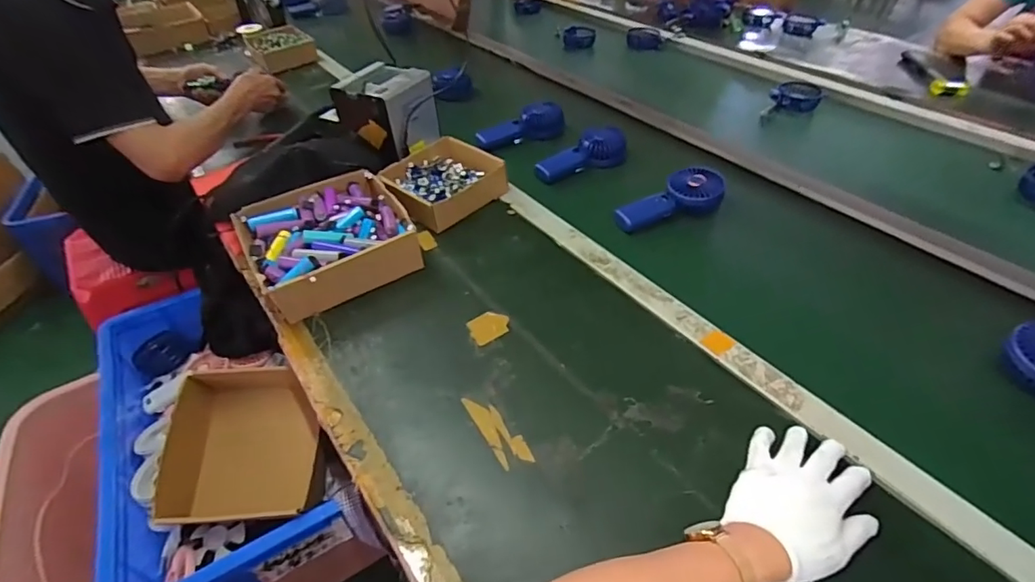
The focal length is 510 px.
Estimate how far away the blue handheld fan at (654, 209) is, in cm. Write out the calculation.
Endpoints: (614, 213), (725, 185)
Actual size ≈ 18.0 cm
Apparent size = √((725 − 614)² + (213 − 185)²) = 114 px
Distance = focal length × actual size / apparent size = 510 × 18.0 / 114 = 80.5 cm
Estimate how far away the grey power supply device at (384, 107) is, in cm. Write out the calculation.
Endpoints: (339, 123), (430, 73)
Actual size ≈ 18.8 cm
Apparent size = √((430 − 339)² + (123 − 73)²) = 104 px
Distance = focal length × actual size / apparent size = 510 × 18.8 / 104 = 92.2 cm
